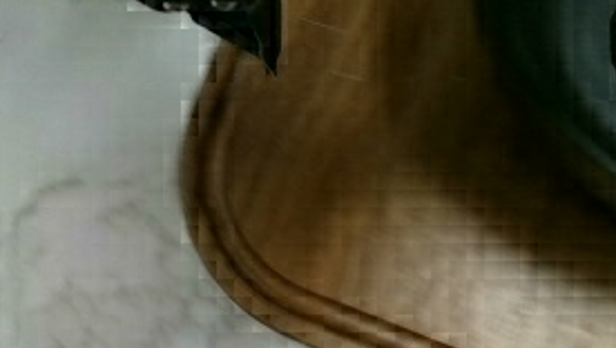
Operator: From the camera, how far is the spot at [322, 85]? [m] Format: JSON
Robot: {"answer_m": 0.230}
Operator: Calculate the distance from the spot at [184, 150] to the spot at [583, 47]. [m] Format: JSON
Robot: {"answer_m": 0.134}
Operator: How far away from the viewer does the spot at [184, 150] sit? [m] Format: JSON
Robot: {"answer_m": 0.228}
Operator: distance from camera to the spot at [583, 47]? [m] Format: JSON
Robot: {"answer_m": 0.225}
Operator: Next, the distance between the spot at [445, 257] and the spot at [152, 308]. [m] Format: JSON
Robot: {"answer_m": 0.099}
